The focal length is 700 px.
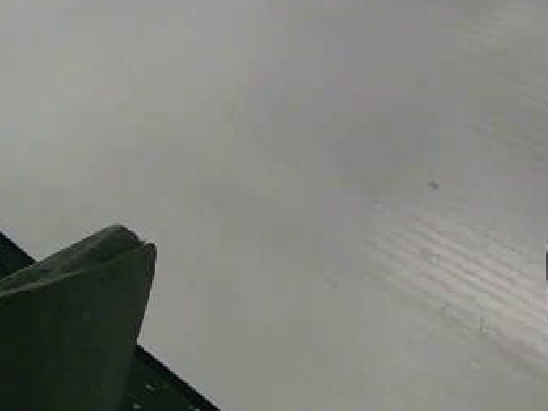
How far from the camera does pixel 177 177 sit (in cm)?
37.7

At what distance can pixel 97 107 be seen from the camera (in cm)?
42.1

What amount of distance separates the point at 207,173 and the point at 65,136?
123 millimetres

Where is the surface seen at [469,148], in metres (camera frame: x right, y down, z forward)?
(0.078, -0.023, 0.270)

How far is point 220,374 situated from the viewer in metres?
0.355

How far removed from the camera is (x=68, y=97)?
44.0 centimetres

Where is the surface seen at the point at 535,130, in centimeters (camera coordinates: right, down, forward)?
(9.9, -2.8, 25.3)

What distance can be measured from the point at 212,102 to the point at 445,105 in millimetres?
132

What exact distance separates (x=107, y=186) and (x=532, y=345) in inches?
10.11

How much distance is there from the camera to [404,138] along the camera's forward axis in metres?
0.289

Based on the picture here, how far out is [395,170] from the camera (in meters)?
0.292

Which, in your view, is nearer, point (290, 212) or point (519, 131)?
point (519, 131)

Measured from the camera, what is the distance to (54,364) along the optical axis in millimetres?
111

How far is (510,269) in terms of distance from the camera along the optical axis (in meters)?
0.260

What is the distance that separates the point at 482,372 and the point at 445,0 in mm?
150

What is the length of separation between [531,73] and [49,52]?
1.033 feet

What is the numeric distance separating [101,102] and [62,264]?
30.9cm

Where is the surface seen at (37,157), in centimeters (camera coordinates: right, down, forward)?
(-14.7, -3.1, 46.0)

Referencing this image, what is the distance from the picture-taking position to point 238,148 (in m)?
0.350

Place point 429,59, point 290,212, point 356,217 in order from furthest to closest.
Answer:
point 290,212, point 356,217, point 429,59

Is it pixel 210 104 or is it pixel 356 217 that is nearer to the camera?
pixel 356 217

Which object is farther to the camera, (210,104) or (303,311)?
(210,104)

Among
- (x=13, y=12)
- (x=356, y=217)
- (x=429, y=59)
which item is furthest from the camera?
(x=13, y=12)
